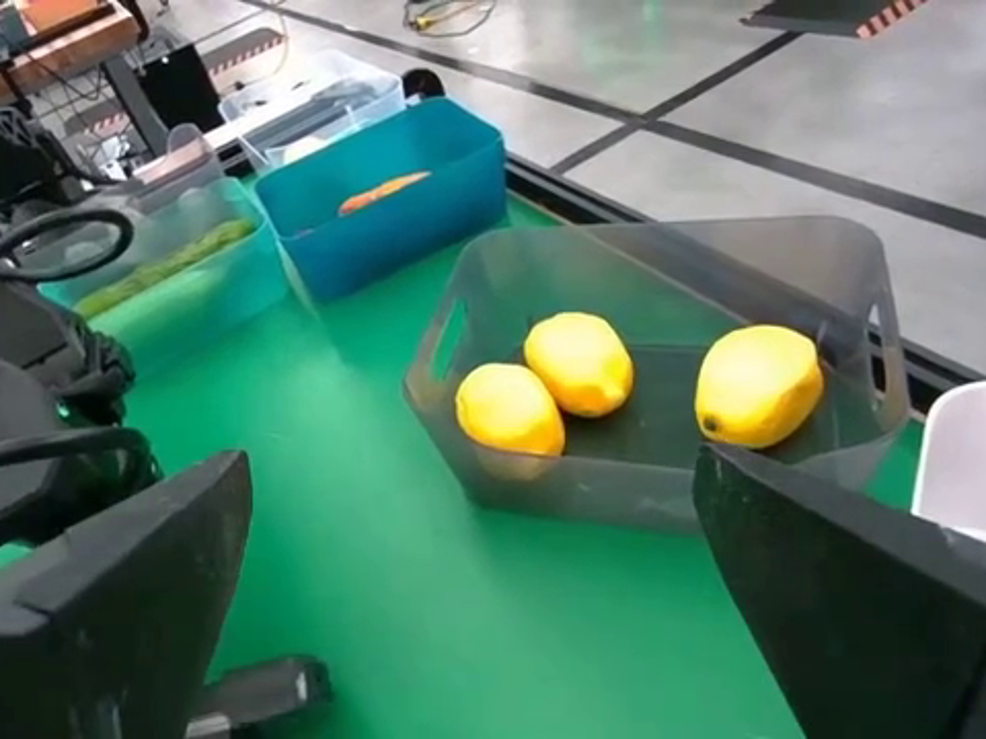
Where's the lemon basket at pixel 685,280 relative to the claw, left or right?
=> Right.
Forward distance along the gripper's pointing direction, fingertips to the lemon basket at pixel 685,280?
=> 27.4 cm.
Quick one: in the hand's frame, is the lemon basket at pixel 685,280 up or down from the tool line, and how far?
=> 2.7 cm down.
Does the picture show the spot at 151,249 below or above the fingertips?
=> Above.
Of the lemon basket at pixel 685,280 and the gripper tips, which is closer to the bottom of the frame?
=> The gripper tips.
